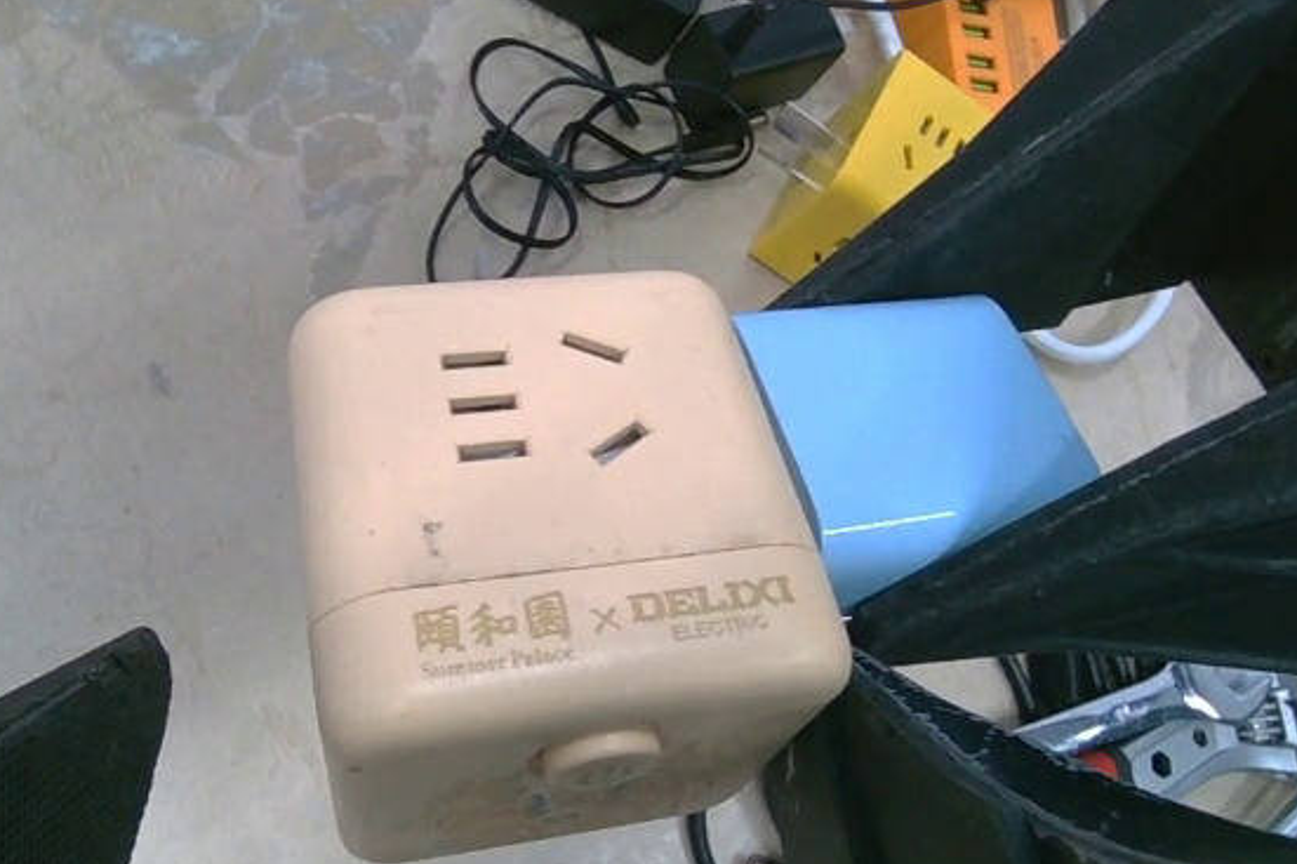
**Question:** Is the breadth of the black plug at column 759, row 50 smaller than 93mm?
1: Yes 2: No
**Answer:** 1

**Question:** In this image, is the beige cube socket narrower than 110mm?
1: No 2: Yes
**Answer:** 2

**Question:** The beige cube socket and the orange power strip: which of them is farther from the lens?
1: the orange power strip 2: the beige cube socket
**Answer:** 1

